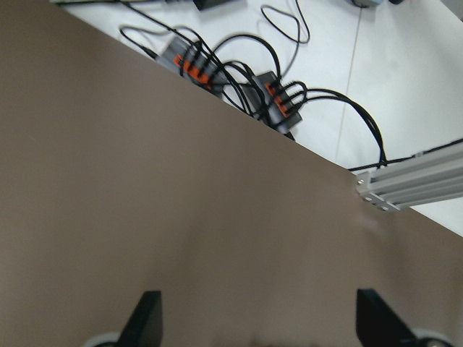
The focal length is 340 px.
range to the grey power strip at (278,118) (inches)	19.4
